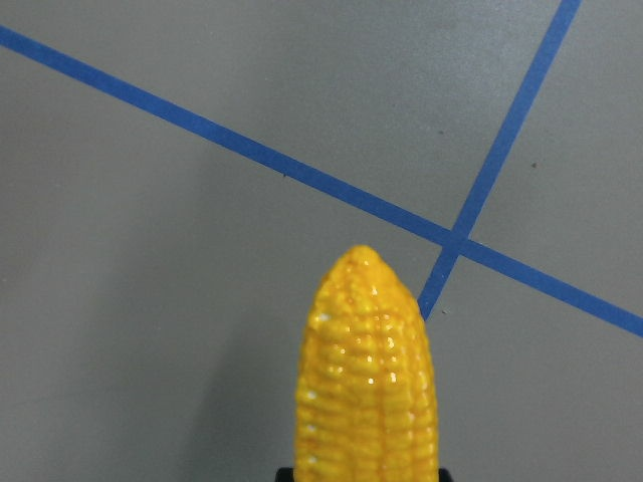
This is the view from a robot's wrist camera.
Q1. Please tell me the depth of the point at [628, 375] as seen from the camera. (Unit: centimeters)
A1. 26.5 cm

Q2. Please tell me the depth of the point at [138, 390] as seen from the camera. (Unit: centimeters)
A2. 26.8 cm

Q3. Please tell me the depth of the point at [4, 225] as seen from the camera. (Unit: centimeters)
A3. 26.3 cm

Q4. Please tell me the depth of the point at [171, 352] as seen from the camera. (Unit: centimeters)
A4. 26.7 cm

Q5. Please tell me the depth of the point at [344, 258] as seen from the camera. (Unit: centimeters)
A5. 14.2 cm

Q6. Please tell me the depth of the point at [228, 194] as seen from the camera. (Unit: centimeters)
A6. 26.1 cm

